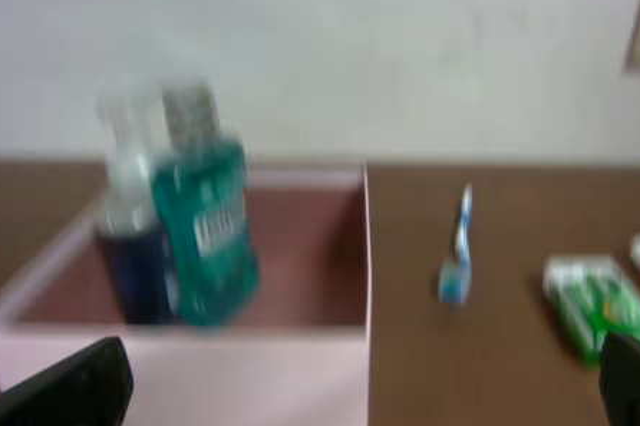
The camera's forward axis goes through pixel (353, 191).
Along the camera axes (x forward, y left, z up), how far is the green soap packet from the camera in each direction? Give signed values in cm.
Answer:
(34.3, -17.7, -7.5)
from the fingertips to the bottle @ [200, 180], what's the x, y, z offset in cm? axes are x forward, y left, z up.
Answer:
(19.6, 9.5, 4.2)
